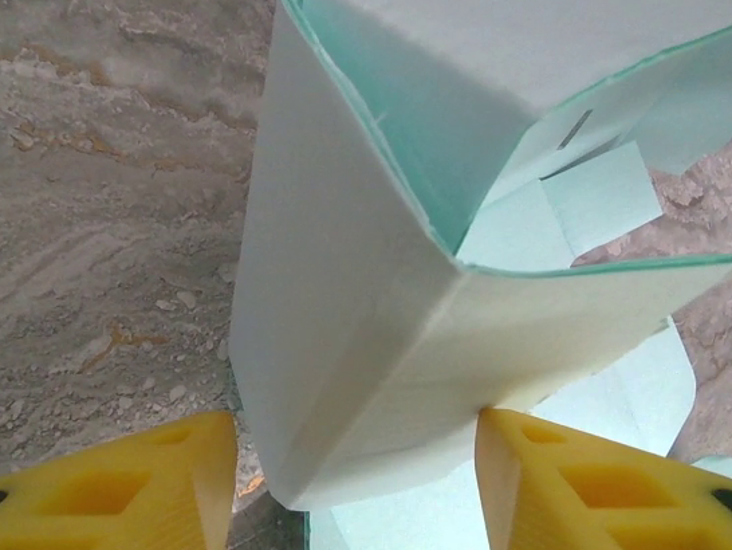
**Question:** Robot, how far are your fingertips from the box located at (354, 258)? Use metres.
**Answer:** It's 0.043 m.

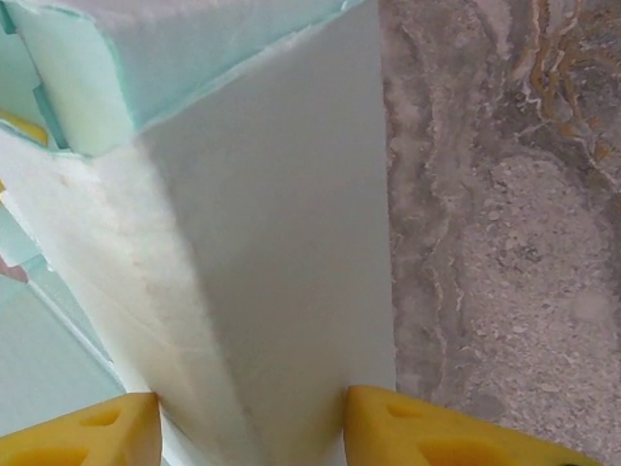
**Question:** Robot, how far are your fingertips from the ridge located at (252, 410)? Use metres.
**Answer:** It's 0.016 m.

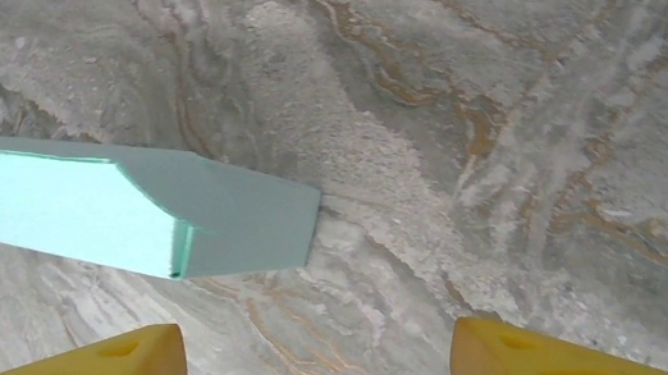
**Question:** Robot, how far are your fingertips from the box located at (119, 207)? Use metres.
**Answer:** It's 0.113 m.

